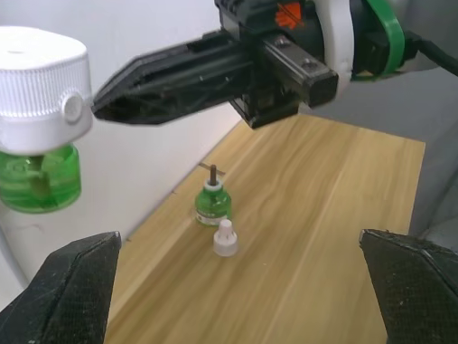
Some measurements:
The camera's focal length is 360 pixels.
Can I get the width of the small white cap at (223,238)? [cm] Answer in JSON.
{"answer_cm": 2.6}
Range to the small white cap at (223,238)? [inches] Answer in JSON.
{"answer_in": 15.4}
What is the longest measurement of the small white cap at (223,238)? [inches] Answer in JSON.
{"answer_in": 1.7}
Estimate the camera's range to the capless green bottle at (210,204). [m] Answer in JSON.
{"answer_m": 0.422}
